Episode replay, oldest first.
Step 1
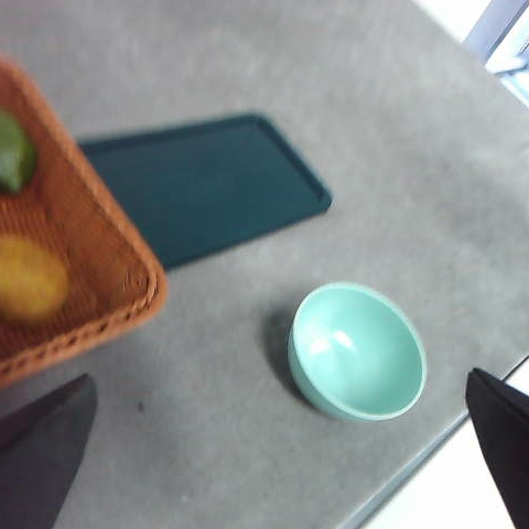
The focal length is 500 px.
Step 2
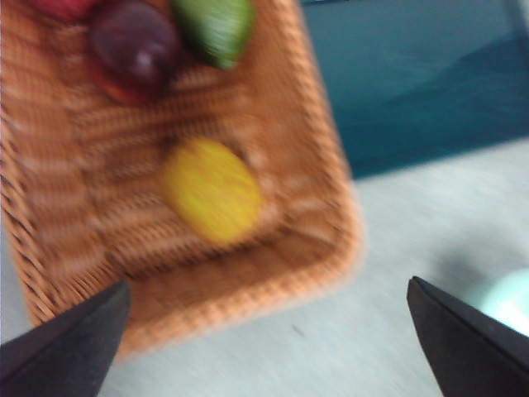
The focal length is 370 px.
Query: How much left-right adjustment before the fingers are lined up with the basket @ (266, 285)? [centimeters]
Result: left by 0.3 centimetres
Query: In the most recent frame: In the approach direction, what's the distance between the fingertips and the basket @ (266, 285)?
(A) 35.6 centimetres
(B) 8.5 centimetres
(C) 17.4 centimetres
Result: B
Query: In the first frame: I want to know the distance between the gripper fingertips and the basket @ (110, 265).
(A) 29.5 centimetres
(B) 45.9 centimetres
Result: A
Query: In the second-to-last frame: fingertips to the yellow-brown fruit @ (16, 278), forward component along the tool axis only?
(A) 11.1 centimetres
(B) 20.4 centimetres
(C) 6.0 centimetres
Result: B
